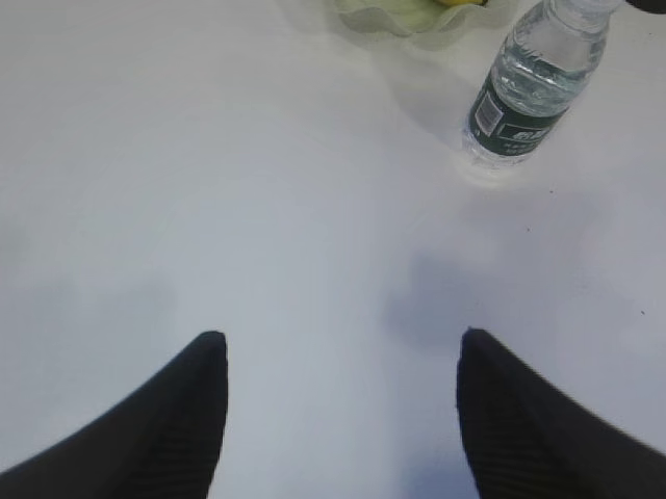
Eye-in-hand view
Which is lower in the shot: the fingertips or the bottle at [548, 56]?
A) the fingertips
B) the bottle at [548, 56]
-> A) the fingertips
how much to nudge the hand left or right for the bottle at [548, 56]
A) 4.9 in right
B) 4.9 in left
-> A) 4.9 in right
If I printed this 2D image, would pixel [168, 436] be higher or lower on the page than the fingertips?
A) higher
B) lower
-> B) lower
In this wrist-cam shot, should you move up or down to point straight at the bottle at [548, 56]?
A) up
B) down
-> A) up
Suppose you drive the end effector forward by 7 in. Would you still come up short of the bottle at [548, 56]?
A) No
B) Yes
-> B) Yes
